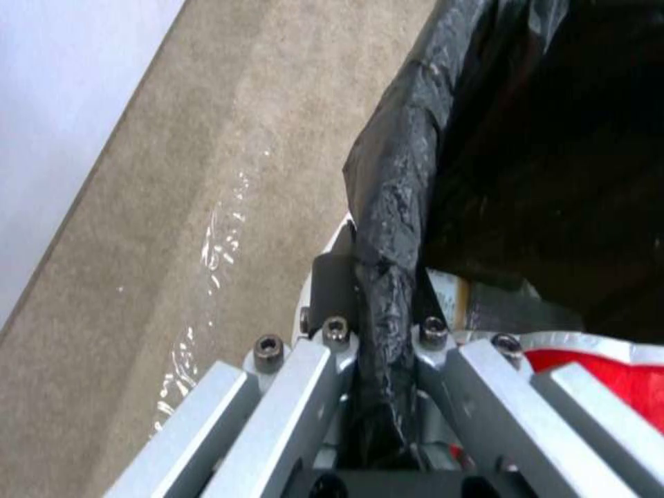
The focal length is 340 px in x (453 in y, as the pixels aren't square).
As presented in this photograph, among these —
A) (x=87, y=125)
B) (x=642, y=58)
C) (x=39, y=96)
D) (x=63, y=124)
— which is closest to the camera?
(x=642, y=58)

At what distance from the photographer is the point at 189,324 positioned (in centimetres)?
44.8

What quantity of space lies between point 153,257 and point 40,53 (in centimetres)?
20.8

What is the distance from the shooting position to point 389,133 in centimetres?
10.6

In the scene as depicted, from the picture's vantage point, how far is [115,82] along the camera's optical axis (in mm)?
484

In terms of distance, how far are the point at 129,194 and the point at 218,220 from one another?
0.426 ft

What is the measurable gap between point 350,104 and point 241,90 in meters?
0.21

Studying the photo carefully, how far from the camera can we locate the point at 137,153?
51.6 centimetres

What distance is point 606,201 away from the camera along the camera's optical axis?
19.4cm

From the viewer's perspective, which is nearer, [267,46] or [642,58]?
[642,58]

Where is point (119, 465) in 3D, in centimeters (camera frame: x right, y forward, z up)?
(-24.0, 38.0, -18.4)

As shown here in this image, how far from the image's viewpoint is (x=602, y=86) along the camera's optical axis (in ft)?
0.54

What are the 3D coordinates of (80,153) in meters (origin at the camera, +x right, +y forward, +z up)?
(-0.337, 0.450, 0.096)

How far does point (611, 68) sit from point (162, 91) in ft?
1.97

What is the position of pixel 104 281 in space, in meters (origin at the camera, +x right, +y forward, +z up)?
(-0.299, 0.443, -0.032)

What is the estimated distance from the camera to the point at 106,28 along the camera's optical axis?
43.1cm

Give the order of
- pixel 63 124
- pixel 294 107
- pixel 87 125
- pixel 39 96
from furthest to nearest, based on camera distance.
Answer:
pixel 294 107, pixel 87 125, pixel 63 124, pixel 39 96

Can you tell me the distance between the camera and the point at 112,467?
1.237 ft

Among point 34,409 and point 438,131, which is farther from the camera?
point 34,409

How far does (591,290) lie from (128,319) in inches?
18.98

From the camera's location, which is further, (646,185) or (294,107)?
(294,107)

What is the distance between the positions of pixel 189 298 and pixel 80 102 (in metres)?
0.23

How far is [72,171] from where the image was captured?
0.44 metres
